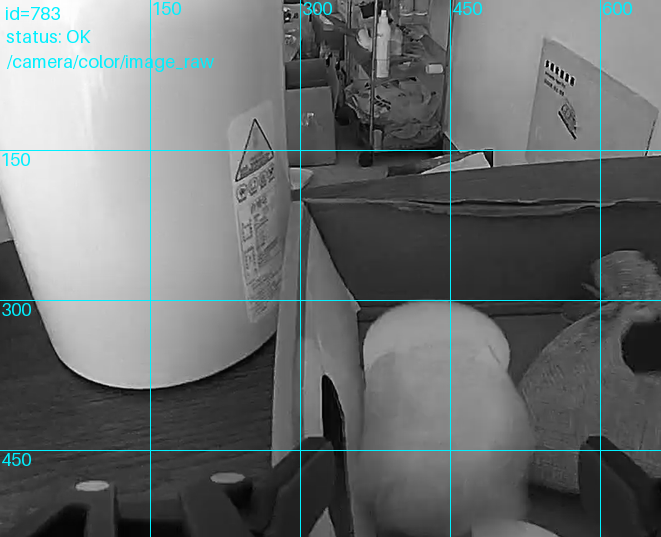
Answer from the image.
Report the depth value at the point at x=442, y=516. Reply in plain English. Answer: Maybe 19.0 cm.
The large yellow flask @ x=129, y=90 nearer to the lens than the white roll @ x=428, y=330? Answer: yes
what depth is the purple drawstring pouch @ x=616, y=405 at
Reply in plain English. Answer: 21.7 cm, roughly.
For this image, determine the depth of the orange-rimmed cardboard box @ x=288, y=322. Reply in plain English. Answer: That's 21.0 cm.
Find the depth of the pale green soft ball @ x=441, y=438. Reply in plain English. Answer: Approximately 19.6 cm.
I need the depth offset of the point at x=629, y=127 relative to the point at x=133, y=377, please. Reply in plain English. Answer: About 77.7 cm further away.
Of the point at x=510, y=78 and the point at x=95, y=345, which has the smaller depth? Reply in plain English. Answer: Looks like the point at x=95, y=345.
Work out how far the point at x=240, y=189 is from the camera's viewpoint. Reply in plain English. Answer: The point at x=240, y=189 sits about 24.7 cm away.
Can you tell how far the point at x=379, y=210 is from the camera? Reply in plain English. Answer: Approximately 27.5 cm.
